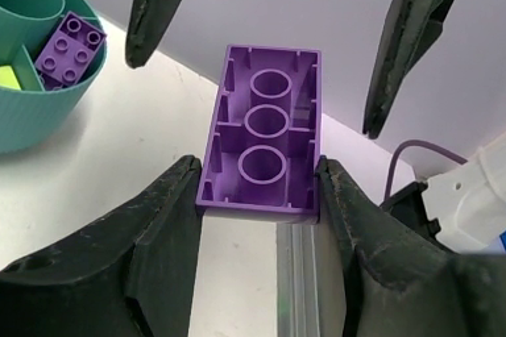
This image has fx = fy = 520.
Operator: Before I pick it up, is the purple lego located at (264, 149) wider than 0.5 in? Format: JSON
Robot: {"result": true}
